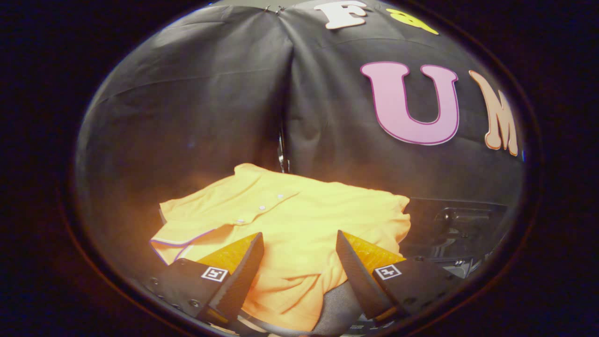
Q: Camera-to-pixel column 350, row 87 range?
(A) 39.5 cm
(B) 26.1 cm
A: A
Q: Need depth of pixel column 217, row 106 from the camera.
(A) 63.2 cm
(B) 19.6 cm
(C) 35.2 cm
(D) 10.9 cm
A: C
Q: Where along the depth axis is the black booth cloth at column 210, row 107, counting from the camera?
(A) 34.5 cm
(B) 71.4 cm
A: A
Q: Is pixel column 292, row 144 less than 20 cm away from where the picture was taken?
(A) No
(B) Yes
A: A
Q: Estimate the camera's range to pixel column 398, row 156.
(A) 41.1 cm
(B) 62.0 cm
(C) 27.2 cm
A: A
